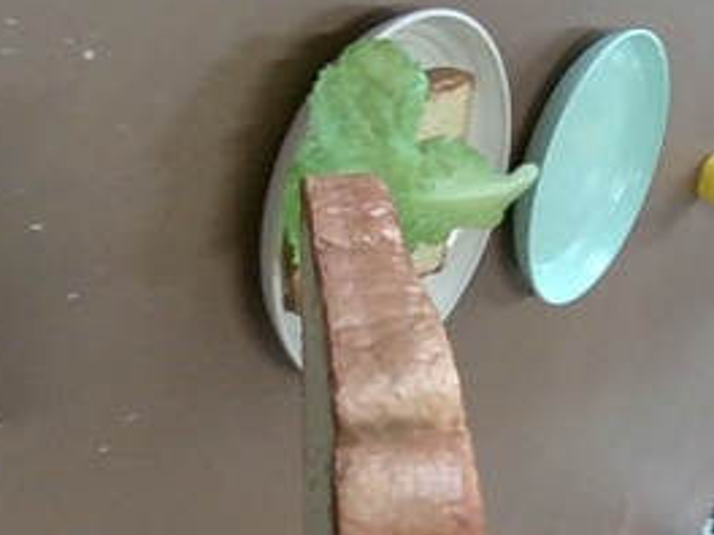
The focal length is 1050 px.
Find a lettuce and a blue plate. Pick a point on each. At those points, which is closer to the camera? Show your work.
Lettuce: pixel (369, 98), depth ≈ 44.0 cm
Blue plate: pixel (604, 120), depth ≈ 75.4 cm
Depths: 44.0 < 75.4
Closer to the camera: lettuce
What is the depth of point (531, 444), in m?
0.912
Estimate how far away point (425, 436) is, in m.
0.129
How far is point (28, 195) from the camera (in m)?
0.372
